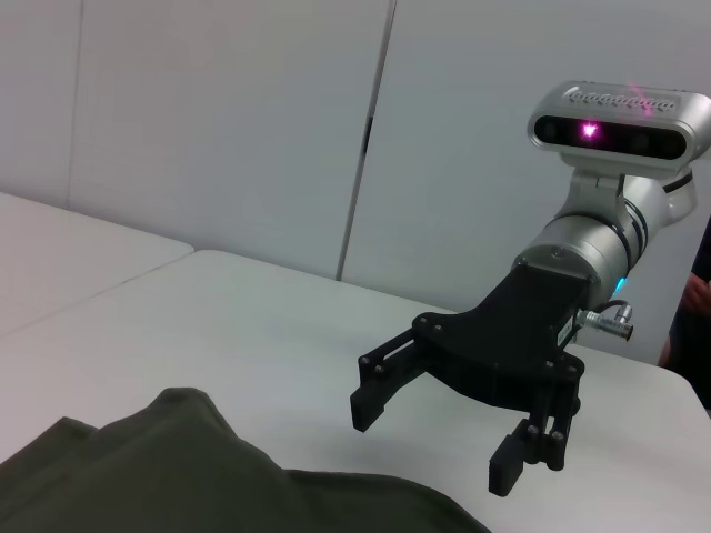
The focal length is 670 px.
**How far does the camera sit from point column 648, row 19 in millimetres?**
644 millimetres

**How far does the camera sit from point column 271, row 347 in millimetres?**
578 millimetres

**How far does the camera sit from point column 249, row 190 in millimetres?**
792 millimetres

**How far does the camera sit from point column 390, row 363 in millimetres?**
352 millimetres

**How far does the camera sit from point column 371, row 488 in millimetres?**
397 millimetres

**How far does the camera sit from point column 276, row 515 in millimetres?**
369 millimetres

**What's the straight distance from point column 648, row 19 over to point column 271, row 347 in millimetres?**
466 millimetres

